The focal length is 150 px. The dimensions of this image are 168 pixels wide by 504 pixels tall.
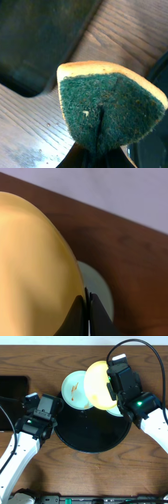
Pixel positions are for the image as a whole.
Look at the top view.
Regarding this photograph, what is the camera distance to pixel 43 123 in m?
0.243

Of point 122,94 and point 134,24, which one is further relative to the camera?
point 134,24

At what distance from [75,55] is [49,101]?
3.41 inches

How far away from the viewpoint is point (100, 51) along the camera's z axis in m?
0.247

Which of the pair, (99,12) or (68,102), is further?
(99,12)

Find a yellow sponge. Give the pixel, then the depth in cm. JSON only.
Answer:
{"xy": [108, 110], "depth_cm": 6.6}

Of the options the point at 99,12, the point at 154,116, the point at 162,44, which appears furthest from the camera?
the point at 99,12

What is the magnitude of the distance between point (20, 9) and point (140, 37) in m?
0.217

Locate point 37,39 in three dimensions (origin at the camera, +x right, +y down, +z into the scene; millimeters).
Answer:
(-80, -75, 265)

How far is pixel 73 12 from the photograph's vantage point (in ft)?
0.863

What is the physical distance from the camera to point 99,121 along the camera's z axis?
67mm

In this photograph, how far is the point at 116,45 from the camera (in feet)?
0.804

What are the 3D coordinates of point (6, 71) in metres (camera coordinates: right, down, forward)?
(-0.129, -0.021, 0.265)

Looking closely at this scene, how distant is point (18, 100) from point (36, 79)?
4.4cm

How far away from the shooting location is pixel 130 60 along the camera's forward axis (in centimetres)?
23.8

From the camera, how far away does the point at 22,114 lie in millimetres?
251

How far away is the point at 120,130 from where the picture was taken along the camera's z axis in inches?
2.59

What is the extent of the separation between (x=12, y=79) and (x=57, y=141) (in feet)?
0.412
